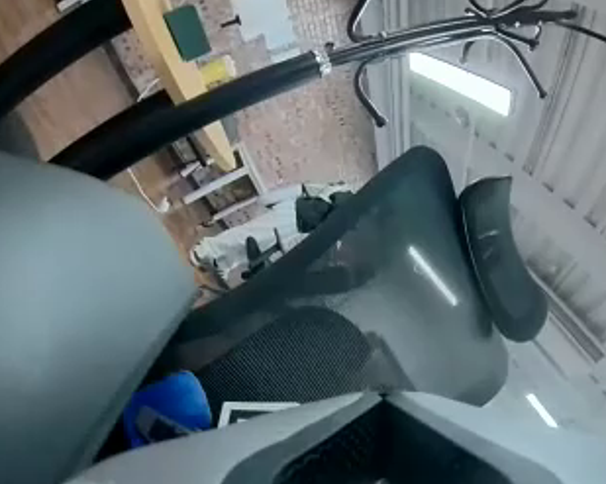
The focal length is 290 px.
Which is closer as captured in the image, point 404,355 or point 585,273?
point 404,355

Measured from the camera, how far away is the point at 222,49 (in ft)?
7.564

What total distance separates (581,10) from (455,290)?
6.641 ft

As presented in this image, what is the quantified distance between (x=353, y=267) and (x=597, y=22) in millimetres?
2086

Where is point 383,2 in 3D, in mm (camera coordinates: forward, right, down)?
(2181, 619, -2187)

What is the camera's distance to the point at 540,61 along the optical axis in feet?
4.652

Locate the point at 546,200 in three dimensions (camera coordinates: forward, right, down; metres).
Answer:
(1.836, 1.908, -0.340)

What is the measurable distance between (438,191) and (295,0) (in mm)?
2705

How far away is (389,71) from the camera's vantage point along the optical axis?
2.666 m

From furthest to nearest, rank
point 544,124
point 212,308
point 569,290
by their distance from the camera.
point 569,290
point 544,124
point 212,308

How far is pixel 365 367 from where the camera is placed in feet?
1.253

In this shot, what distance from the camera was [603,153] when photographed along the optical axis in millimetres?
1257

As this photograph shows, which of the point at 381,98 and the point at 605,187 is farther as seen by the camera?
the point at 381,98

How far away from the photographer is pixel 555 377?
2.208 metres

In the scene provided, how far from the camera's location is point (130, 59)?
2085 mm

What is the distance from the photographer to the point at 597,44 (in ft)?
3.212

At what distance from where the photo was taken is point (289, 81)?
426 millimetres

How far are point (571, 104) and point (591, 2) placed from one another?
28.67 inches

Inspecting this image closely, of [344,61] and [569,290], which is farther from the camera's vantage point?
[569,290]

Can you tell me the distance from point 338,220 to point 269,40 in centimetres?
268.5

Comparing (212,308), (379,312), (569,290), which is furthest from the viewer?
(569,290)

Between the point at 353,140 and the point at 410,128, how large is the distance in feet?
2.213

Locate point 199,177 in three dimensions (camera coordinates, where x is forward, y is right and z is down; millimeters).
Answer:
(2881, -1022, -621)
